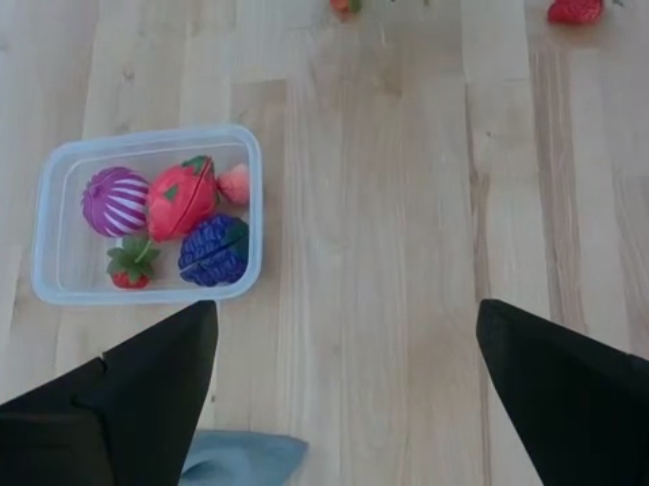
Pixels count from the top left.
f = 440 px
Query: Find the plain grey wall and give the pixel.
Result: No plain grey wall in view.
Query: Distance from point <222, 317> to the magenta striped fruit at <115, 201>? (Unit: cm)
Result: 11.8 centimeters.
